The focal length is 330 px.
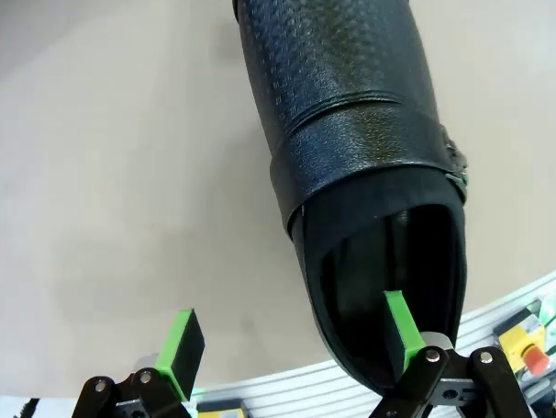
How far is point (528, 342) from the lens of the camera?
0.38 m

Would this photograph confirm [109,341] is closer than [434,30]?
No

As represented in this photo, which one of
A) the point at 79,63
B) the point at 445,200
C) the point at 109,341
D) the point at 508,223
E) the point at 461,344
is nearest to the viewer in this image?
the point at 445,200

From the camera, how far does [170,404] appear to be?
9.3cm

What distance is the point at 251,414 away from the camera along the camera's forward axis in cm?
48.0

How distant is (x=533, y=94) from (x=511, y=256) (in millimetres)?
127

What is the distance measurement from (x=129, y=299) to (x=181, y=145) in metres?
0.12

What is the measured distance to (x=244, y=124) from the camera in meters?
0.17

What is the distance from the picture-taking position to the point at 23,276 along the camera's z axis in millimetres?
204

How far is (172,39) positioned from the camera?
0.507ft

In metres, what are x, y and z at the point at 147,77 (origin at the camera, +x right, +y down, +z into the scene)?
(-0.071, -0.071, 0.161)

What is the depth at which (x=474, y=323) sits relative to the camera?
0.43 meters

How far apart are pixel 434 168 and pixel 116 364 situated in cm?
27.6

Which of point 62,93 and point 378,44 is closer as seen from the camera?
point 378,44

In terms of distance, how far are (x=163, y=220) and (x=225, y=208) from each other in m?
0.04

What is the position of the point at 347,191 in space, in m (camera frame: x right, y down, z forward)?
(0.020, -0.005, 0.095)

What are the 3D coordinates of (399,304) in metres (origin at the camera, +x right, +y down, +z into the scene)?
(0.049, 0.039, 0.126)

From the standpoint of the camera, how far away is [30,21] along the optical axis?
13.9cm

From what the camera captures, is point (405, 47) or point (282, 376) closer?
point (405, 47)

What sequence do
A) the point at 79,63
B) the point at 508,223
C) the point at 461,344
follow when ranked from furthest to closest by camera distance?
the point at 461,344 > the point at 508,223 > the point at 79,63

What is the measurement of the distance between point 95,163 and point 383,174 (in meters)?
0.16

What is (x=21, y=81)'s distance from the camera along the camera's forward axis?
15.3 centimetres

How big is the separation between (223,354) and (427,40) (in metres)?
0.25
